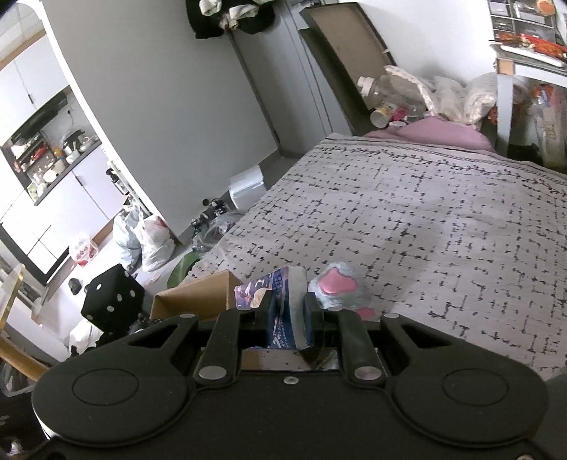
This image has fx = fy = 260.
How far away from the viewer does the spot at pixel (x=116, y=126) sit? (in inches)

Approx. 39.5 inches.

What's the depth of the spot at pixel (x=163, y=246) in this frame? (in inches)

Approx. 53.9 inches.

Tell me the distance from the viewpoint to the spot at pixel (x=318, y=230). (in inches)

Approx. 19.6 inches.

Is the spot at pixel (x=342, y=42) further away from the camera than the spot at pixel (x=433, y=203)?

Yes.

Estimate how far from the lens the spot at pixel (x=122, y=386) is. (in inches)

Approx. 1.7 inches.

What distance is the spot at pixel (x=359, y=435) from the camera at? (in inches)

Approx. 1.5 inches.

